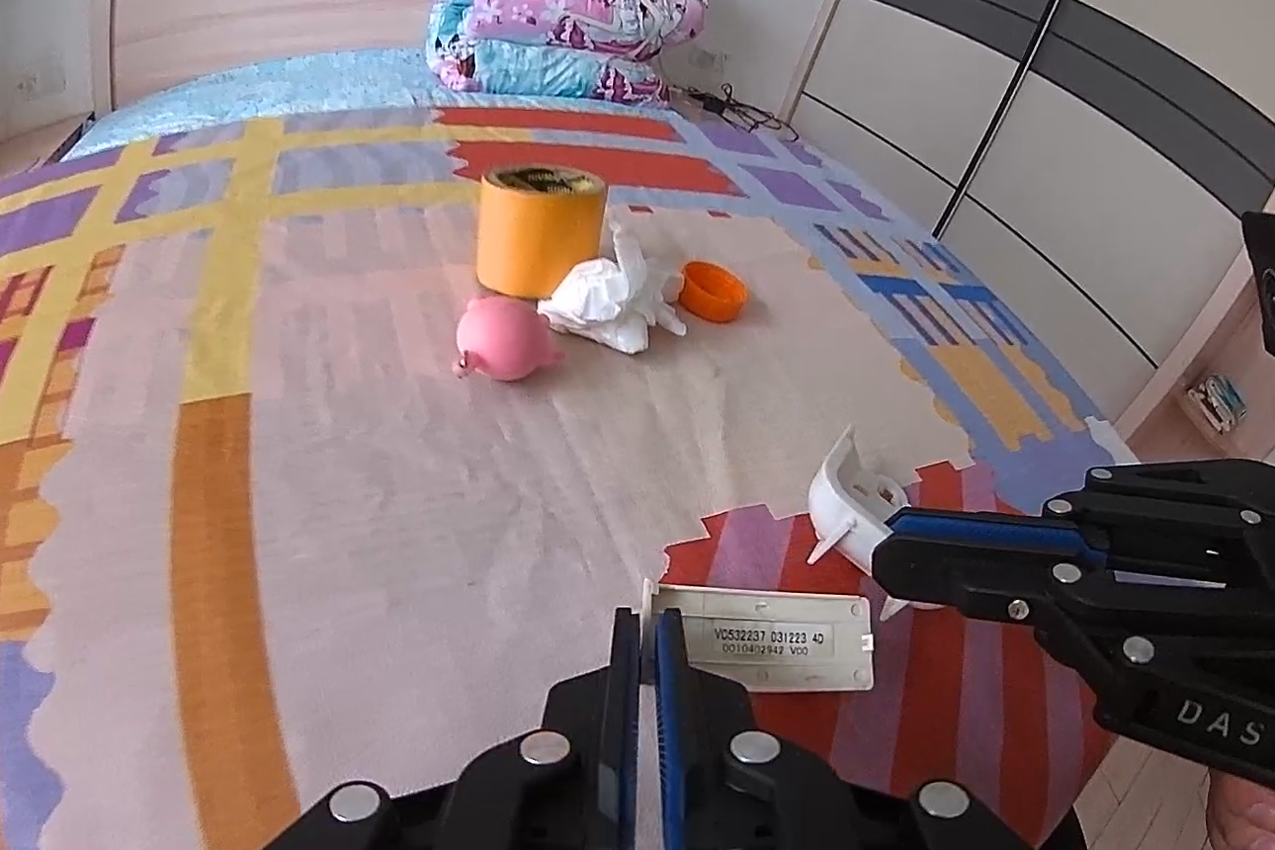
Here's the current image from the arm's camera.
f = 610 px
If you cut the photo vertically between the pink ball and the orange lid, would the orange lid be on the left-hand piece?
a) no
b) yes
a)
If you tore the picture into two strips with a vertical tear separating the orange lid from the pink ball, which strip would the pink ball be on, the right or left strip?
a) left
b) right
a)
